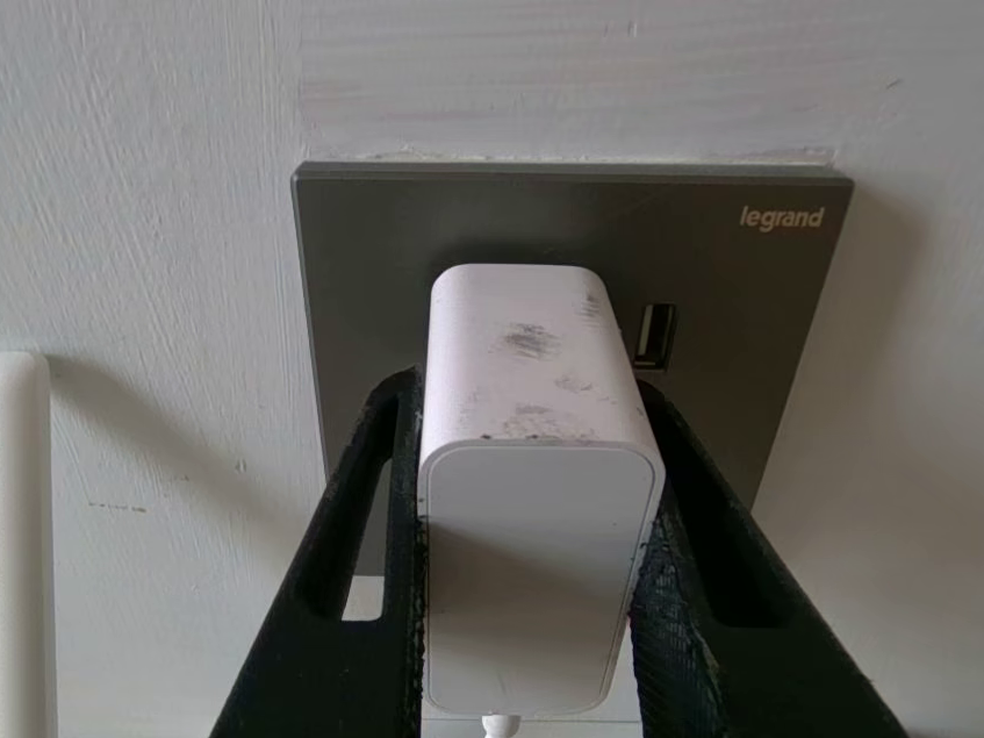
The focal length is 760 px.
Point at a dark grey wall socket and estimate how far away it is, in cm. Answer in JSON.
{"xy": [568, 227], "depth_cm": 12.2}
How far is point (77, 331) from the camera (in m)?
0.148
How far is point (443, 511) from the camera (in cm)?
9.8
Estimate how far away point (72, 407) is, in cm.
15.9
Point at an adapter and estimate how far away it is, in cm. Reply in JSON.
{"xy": [538, 465], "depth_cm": 9.4}
